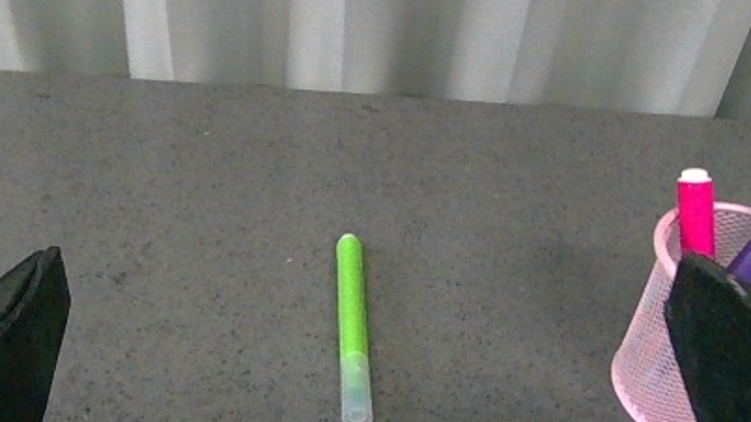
find the forward offset of the lime-green marker at (350, 327) from the fingertips along the approach axis
Round it.
9 inches
up or down, gripper frame, gripper line to the lime-green marker at (350, 327), how far
Round it.
down by 9 inches
